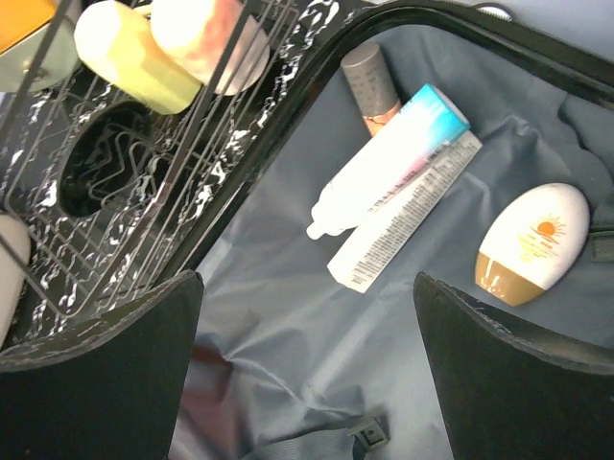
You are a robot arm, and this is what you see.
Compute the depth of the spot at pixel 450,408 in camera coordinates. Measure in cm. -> approximately 11.2 centimeters
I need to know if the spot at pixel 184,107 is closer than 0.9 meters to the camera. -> yes
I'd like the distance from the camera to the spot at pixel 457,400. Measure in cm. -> approximately 10.7 centimeters
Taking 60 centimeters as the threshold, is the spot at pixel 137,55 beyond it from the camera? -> no
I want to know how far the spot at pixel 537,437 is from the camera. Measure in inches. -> approximately 2.7 inches
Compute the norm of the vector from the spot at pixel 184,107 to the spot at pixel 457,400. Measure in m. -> approximately 0.435 meters
